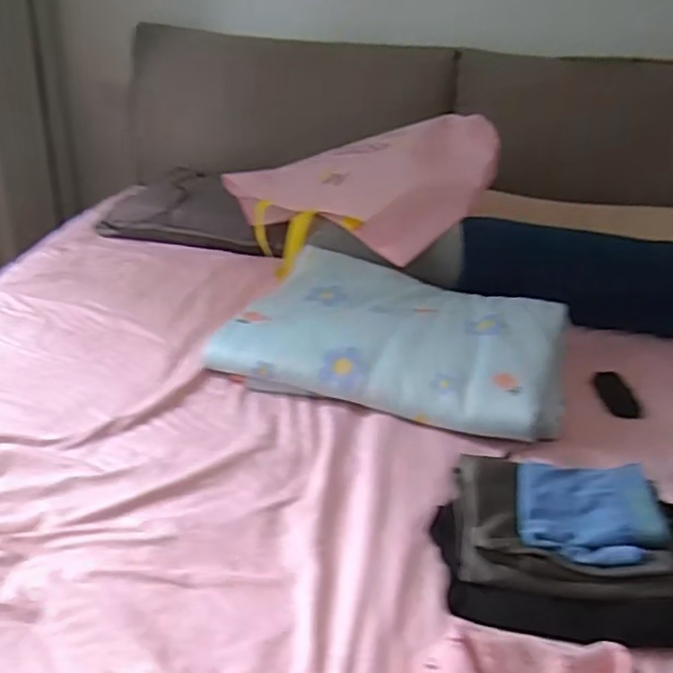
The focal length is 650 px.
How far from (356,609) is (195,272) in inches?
36.71

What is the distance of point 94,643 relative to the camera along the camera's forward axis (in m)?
0.592

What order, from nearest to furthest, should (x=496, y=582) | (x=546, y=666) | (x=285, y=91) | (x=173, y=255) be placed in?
(x=546, y=666)
(x=496, y=582)
(x=173, y=255)
(x=285, y=91)

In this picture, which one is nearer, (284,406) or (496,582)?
(496,582)

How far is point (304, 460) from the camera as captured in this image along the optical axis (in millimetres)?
845

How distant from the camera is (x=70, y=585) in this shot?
644 millimetres

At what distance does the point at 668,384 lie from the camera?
1.097m

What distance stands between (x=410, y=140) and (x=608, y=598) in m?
0.978

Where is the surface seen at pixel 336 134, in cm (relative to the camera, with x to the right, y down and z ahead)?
(0.1, -53.5, 173.0)

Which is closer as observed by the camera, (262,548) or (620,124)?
(262,548)

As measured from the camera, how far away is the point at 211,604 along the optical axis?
635mm

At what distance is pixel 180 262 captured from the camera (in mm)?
1464

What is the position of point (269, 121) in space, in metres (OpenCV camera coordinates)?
(-0.173, -0.555, 1.689)

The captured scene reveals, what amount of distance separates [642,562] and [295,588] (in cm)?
34.6

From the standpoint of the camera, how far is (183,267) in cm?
142.6

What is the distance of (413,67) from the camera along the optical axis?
66.96 inches

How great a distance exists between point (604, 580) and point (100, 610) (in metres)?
0.492

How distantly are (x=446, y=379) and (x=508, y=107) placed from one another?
1.193 metres

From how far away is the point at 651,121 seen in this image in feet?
5.801

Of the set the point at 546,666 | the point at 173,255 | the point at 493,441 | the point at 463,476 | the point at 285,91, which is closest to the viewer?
the point at 546,666

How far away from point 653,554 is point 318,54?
1383mm

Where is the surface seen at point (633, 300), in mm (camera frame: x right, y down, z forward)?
(588, -72, 1295)

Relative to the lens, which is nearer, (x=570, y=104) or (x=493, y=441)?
(x=493, y=441)
